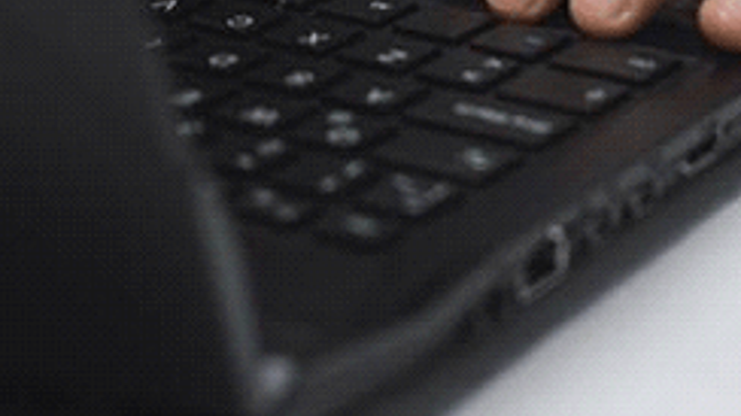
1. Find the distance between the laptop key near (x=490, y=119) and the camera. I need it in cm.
72cm.
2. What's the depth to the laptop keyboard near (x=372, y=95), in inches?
About 29in.
